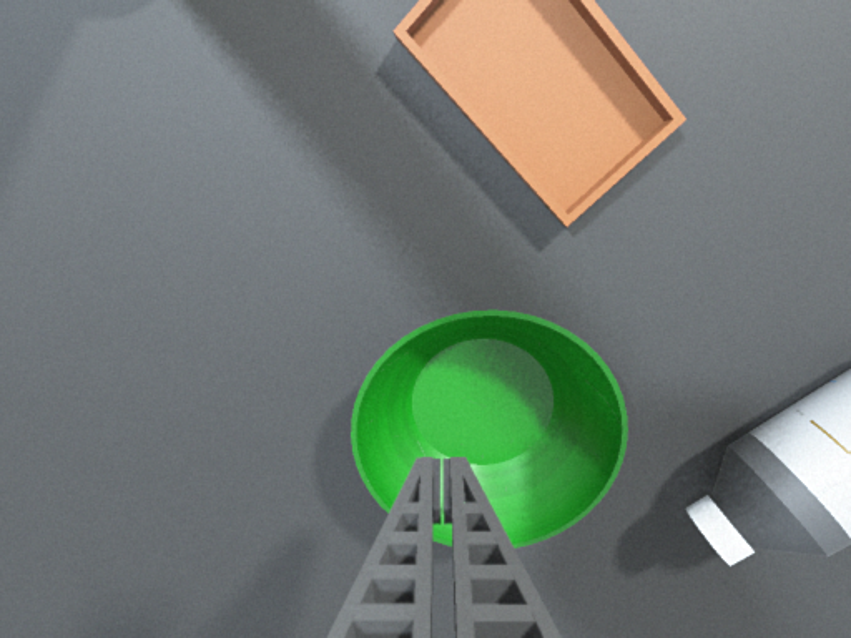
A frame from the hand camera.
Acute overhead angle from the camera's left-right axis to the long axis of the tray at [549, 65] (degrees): 45°
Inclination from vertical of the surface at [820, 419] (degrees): 7°
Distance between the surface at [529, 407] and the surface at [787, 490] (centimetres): 11.5 cm
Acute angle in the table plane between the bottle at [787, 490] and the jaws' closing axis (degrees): 41°
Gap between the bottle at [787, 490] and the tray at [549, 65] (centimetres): 13.9 cm
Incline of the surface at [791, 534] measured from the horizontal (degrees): 36°
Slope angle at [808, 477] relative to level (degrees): 48°
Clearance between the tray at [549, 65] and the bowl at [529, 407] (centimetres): 4.5 cm
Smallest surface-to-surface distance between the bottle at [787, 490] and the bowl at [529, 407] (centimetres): 5.5 cm
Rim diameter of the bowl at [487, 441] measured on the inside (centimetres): 11.9 cm
